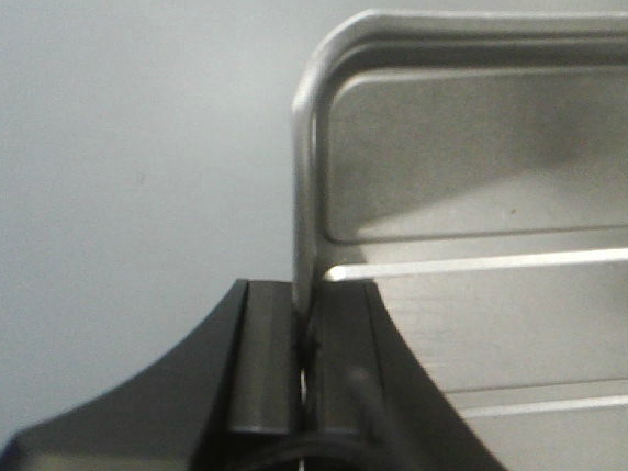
farther object (the tray located at (483, 183) | the spot at pixel (475, 469)): tray located at (483, 183)
real distance the tray located at (483, 183) to the spot at pixel (551, 64) (m): 0.033
the spot at pixel (406, 236) observed depth (m): 0.140
range to the spot at pixel (463, 331) (m): 0.157
